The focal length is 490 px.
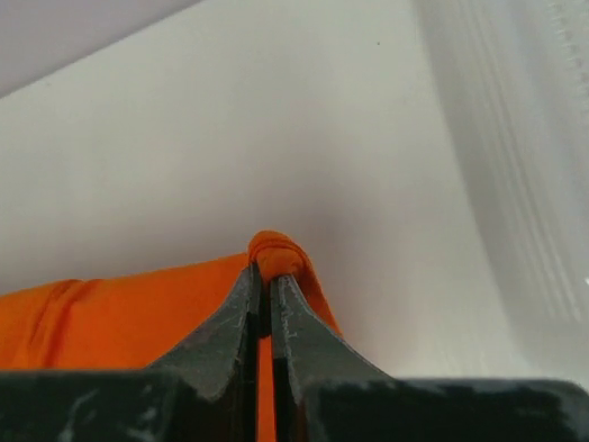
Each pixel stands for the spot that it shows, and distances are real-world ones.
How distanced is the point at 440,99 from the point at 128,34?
0.275 m

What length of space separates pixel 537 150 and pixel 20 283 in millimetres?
415

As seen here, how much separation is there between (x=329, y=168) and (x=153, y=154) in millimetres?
148

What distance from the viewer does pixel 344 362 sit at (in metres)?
0.080

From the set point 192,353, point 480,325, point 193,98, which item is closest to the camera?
point 192,353

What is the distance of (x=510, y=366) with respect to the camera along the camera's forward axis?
286 mm

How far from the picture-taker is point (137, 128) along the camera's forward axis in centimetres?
39.8

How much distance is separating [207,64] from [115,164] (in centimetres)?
11.3

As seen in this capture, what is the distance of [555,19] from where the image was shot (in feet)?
0.998

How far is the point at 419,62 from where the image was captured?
0.330 metres

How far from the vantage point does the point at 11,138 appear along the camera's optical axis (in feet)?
1.458

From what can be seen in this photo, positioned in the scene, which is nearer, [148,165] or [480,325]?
[480,325]

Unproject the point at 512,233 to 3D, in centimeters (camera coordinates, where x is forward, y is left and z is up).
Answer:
(29.6, -13.1, -0.7)

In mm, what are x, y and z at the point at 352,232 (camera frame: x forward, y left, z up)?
(327, -38, -7)

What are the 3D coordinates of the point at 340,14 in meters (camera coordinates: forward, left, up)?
(0.354, -0.033, 0.152)

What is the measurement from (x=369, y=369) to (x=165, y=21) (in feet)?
1.312

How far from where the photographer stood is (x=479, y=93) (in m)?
0.314

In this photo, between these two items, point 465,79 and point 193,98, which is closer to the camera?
point 465,79

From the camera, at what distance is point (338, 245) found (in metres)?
0.329

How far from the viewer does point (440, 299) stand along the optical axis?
30.3 cm

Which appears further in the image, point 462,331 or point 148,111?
point 148,111

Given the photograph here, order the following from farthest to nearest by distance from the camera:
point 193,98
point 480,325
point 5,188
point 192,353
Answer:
point 5,188
point 193,98
point 480,325
point 192,353

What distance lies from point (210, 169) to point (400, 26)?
17.2 centimetres
